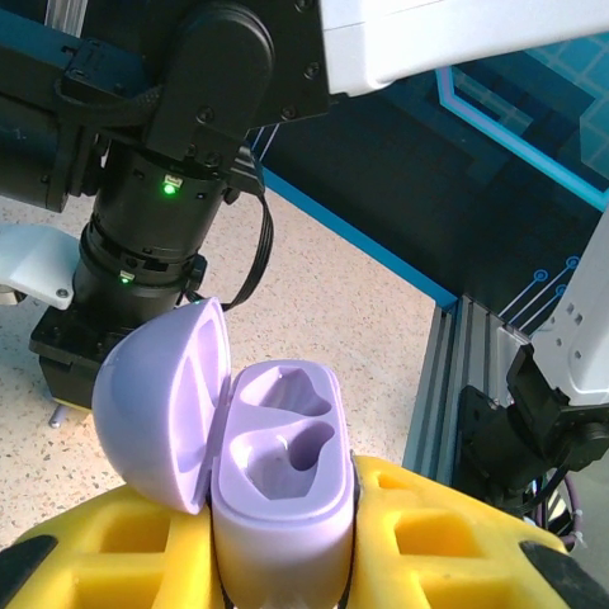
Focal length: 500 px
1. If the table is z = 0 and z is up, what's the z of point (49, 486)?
0 mm
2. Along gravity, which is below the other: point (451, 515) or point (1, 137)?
point (1, 137)
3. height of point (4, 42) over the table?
219 mm
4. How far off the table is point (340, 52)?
270 mm
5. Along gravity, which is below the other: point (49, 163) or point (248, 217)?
point (248, 217)
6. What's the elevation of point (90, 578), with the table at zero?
239 mm
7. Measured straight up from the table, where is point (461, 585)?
258 mm
